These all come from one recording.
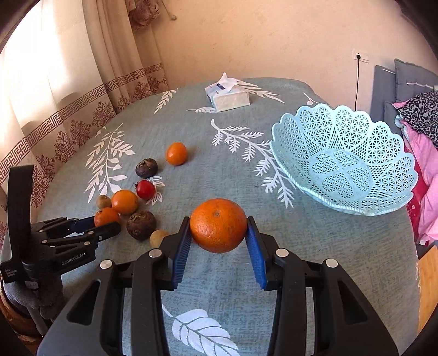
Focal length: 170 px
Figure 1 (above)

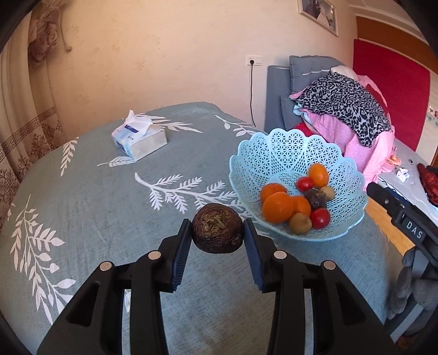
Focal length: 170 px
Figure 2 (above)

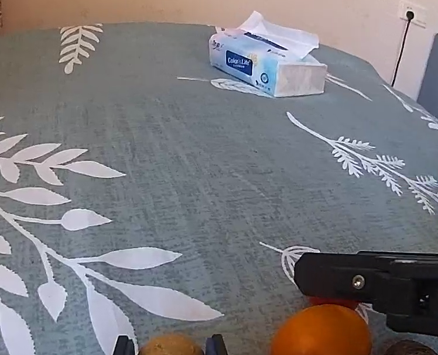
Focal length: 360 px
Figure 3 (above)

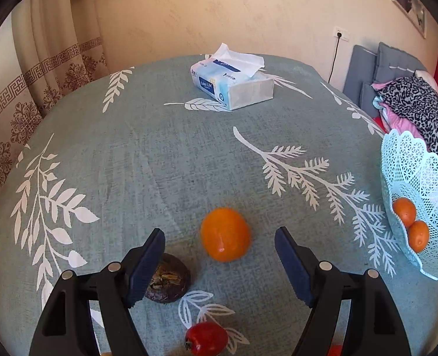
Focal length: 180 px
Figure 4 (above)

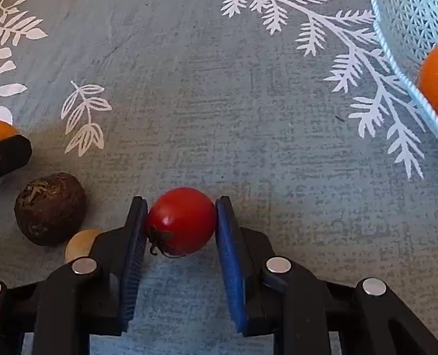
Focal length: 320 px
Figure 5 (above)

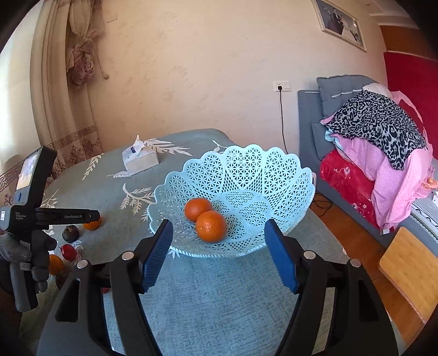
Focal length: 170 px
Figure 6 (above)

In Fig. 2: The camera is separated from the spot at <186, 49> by 874 millimetres.
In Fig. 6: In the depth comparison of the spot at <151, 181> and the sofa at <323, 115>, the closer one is the spot at <151, 181>.
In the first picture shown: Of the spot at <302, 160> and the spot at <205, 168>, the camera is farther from the spot at <205, 168>.
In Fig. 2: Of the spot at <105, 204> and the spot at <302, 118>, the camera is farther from the spot at <302, 118>.
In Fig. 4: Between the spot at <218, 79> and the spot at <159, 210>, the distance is 199 millimetres.
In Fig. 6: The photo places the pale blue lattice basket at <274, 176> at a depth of 257 millimetres.
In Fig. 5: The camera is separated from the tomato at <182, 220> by 111 millimetres.
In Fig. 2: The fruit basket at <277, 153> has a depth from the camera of 296 millimetres.
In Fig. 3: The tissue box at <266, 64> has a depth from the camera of 390 millimetres.
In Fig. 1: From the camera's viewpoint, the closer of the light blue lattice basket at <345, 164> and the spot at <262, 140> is the light blue lattice basket at <345, 164>.
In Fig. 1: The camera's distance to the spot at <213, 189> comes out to 229 millimetres.
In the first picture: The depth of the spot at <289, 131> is 233 millimetres.
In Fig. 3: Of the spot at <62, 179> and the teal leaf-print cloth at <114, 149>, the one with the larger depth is the teal leaf-print cloth at <114, 149>.
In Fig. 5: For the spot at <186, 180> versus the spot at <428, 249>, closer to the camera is the spot at <428, 249>.
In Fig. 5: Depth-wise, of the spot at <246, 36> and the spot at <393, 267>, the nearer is the spot at <393, 267>.
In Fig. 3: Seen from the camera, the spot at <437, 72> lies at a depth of 1404 millimetres.
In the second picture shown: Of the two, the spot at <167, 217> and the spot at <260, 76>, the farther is the spot at <260, 76>.
